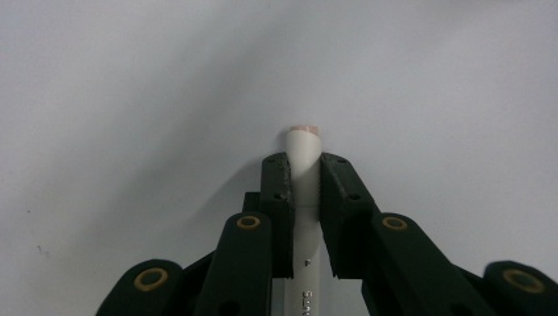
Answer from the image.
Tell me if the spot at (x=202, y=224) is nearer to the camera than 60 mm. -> No.
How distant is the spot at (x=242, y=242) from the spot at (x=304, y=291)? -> 42 mm.
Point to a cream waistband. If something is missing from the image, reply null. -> null
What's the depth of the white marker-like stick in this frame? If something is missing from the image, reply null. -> 92 mm.
